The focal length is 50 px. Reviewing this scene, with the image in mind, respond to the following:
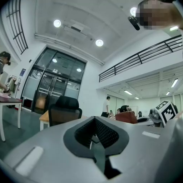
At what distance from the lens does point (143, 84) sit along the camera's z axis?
2.415 m

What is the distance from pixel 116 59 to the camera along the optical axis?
122.34 inches

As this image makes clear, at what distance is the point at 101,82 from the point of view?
372.1 centimetres

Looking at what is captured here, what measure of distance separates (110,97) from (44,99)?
4.772m

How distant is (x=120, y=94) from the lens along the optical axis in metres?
5.109

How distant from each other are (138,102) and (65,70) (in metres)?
7.604

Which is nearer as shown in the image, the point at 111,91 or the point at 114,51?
the point at 114,51

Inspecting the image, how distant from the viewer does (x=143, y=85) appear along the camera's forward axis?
8.469 feet

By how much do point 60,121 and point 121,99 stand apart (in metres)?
6.066

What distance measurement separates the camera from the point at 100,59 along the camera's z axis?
4235 millimetres

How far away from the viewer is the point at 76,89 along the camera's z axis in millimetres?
3586

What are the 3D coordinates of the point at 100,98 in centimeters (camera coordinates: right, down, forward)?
(62.7, 49.9, 400.8)

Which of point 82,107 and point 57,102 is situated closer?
point 57,102

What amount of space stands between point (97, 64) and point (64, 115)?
468.2 centimetres

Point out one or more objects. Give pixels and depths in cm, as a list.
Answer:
- chair (65,109): 73.2 cm

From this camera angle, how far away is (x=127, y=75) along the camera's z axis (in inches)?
80.65

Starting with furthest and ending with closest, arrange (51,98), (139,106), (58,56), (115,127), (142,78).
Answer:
1. (139,106)
2. (58,56)
3. (51,98)
4. (142,78)
5. (115,127)

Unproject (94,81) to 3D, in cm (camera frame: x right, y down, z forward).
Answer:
(19.7, -73.8, 399.4)
